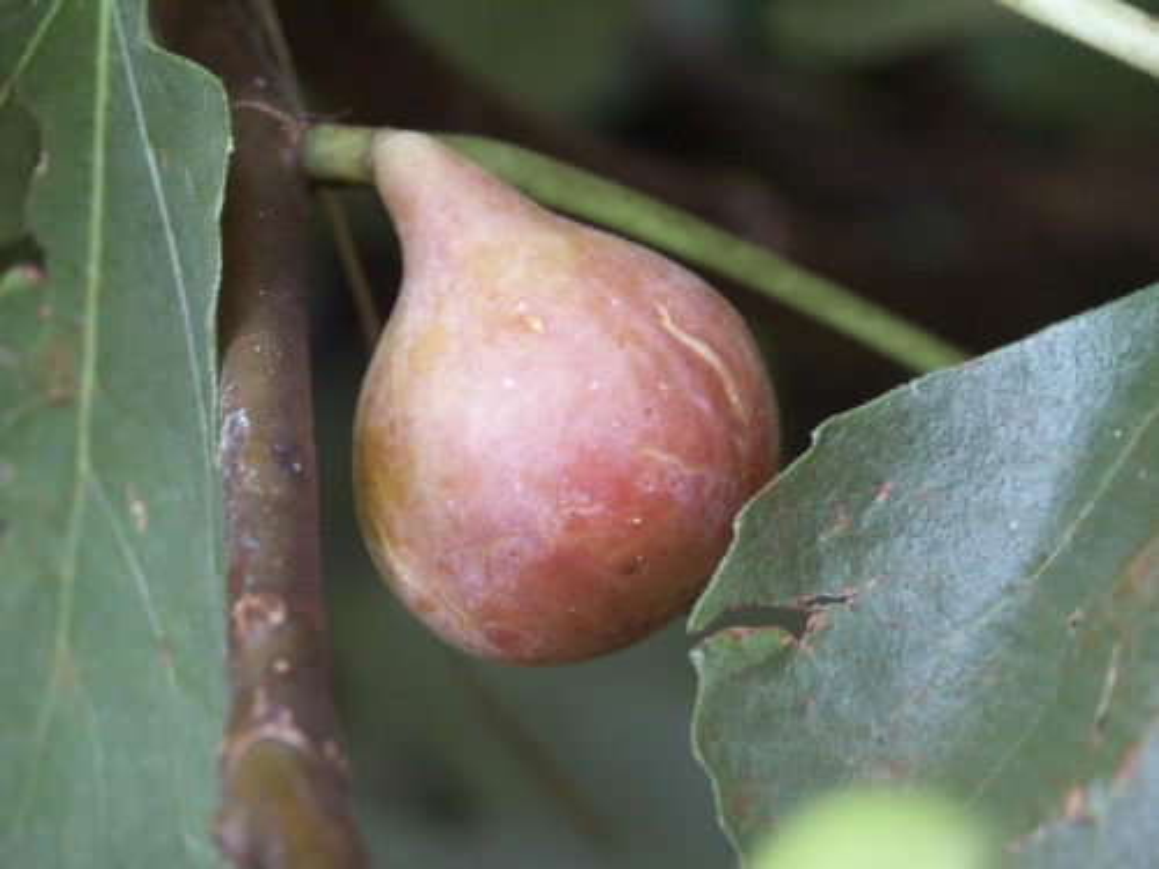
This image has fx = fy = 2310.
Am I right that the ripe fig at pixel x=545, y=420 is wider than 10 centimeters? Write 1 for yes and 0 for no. 0
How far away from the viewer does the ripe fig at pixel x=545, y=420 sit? 21.7 centimeters
